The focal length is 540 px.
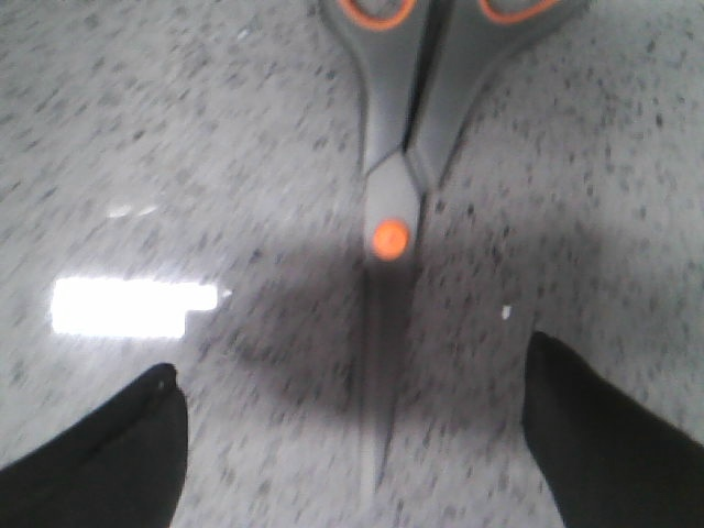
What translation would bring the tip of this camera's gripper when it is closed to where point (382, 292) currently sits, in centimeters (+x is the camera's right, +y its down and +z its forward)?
(0.7, -2.0, 3.9)

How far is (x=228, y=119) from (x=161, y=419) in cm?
8.6

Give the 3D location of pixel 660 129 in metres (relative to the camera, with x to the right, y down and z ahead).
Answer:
(0.089, -0.035, 0.157)

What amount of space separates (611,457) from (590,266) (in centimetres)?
8.7

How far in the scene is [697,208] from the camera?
159mm

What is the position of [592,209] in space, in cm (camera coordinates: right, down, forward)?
(7.1, -1.2, 15.8)

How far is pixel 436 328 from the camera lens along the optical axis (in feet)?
0.526

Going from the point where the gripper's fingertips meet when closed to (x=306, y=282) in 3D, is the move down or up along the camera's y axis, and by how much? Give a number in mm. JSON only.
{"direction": "up", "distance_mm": 23}

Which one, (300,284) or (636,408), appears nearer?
(636,408)

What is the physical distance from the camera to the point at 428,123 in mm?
149

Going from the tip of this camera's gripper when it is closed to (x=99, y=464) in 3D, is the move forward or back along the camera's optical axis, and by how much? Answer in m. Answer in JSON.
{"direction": "back", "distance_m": 0.037}

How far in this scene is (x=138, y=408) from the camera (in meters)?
0.093

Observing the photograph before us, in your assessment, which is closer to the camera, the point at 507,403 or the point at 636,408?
the point at 636,408

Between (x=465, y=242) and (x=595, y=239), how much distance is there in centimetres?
3.8

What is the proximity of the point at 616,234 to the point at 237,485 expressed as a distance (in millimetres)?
135

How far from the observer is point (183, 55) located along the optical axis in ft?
0.495

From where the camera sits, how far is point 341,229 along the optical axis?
6.17 inches

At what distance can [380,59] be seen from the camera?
0.145 m

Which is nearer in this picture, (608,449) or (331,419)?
(608,449)

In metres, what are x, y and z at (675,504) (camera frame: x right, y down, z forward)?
(0.040, 0.031, 0.066)

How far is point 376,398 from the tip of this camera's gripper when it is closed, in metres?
0.044

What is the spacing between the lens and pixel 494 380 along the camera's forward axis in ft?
0.534

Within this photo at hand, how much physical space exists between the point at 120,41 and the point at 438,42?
87 mm

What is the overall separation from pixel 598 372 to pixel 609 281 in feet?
0.091

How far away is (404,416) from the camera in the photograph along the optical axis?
16.3cm
